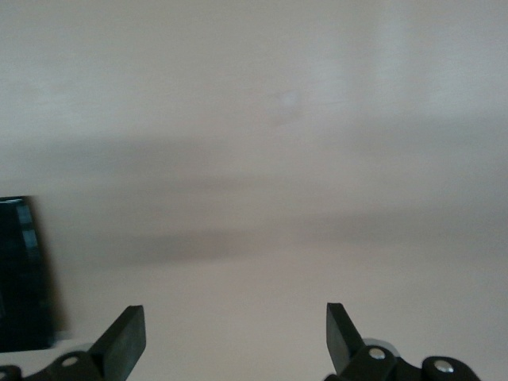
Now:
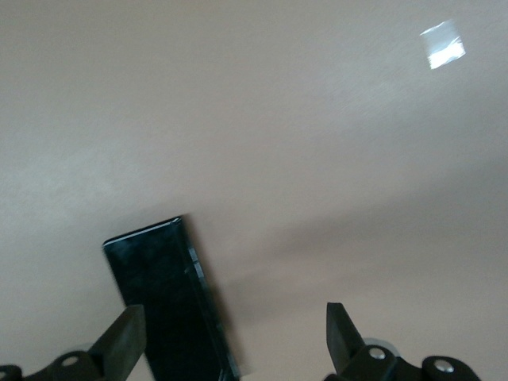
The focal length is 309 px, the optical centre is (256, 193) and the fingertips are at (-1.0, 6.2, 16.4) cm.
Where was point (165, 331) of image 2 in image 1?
out of view
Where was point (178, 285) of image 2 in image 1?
[8, 257]
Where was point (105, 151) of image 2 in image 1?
out of view
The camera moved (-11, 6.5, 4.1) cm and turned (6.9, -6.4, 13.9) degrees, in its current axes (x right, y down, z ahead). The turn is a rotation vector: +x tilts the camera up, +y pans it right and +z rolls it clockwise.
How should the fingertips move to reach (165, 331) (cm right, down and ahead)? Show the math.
In image 1: out of view, so can't triangulate
Depth ≈ 26.2 cm
Right of the camera = (x - centre x) × depth / focal length = (165 - 256) × 26.2 / 309 = -7.7 cm
Down from the camera = (y - centre y) × depth / focal length = (331 - 193) × 26.2 / 309 = 11.7 cm
From the fingertips = (right, down, depth) - fingertips = (-7.7, 11.7, 26.2) - (-1.0, 6.2, 16.4) = (-6.7, 5.5, 9.8) cm
Between the fingers? no
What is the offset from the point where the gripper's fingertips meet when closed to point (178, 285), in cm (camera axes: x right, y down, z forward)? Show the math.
In image 1: (8, 257)
Lens distortion: small
Without the rotation = (8, 257) rotated by (-6.9, 6.4, -13.9) degrees = (77, 343)
Shift in x = 77 - 178 = -101 px
Pixels from centre = 77 - 256 = -179 px
Depth = (focal length × move right - pixels from centre × move ahead) / shift = (309 × (-11) - (-179) × 4.1) / (-101) = (-3399 - (-733.9)) / (-101) = -2665.1 / (-101) = 26.4 cm
Right of the camera = (x - centre x) × depth / focal length = (178 - 256) × 26.4 / 309 = -6.7 cm
Down from the camera = (y - centre y) × depth / focal length = (285 - 193) × 26.4 / 309 = 7.9 cm
From the fingertips = (right, down, depth) - fingertips = (-6.7, 7.9, 26.4) - (-1.0, 6.2, 16.4) = (-5.7, 1.7, 10.0) cm
Between the fingers? no
